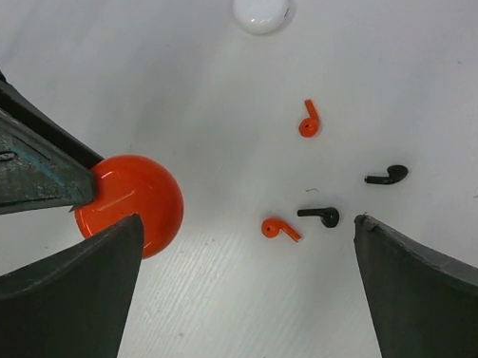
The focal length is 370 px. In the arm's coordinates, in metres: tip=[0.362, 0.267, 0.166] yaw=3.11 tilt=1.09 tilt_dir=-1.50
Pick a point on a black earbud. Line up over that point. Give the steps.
Black earbud: at (397, 172)
Spot straight below the gripper: (284, 237)
Gap right in the picture ≈ 0.089 m
Gap up in the picture ≈ 0.047 m
Picture right, in the arm's axes = (cos(yaw), sin(yaw)) = (cos(3.11), sin(3.11)) = (-1.000, 0.032)
Picture up, in the arm's axes = (-sin(yaw), cos(yaw)) = (-0.032, -1.000)
Move = gap right × picture right + gap up × picture up = 0.089 × (-1.000, 0.032) + 0.047 × (-0.032, -1.000) = (-0.091, -0.044) m
New position = tip + move = (0.362, 0.267) + (-0.091, -0.044) = (0.271, 0.223) m
Length of the move = √((-0.091)² + (-0.044)²) = 0.101 m
Lined up already (within 0.02 m)? 0.101 ≥ 0.02, so no
